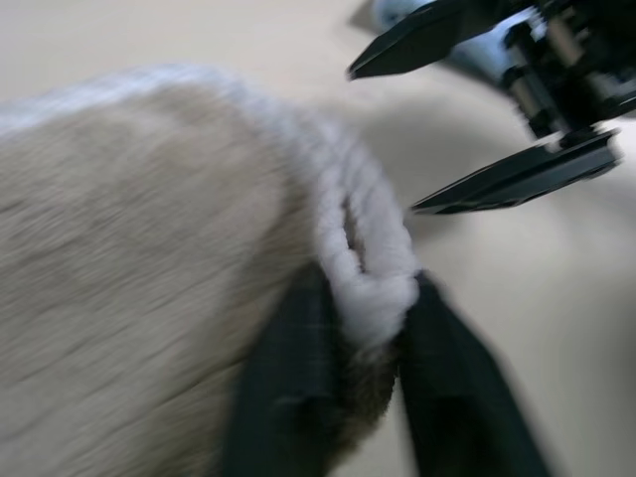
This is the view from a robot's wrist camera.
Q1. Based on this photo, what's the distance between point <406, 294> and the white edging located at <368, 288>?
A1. 0.3 inches

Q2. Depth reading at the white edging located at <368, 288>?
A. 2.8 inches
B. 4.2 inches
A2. A

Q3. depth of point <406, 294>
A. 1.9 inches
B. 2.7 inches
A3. B

